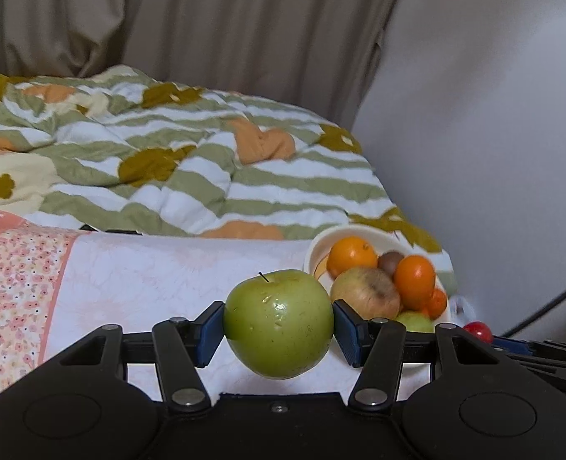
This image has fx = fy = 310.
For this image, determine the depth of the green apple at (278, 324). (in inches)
4.8
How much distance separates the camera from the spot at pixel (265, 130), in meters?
1.014
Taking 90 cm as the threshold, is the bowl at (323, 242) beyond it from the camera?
No.
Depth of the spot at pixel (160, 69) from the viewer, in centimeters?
116.2
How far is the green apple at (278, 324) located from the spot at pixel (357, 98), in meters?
1.393
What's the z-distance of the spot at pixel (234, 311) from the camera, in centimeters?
13.0
